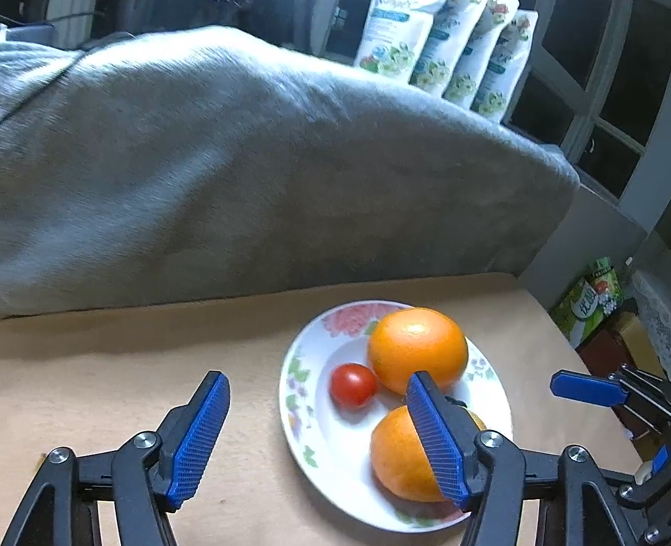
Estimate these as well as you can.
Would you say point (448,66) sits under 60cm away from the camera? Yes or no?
Yes

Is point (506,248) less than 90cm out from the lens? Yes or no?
Yes

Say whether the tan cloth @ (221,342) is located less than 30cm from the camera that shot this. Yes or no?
Yes

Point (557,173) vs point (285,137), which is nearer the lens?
Point (285,137)

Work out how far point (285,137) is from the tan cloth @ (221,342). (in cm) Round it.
15cm

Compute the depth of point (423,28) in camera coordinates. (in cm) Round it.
30cm

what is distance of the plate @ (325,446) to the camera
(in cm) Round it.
17cm

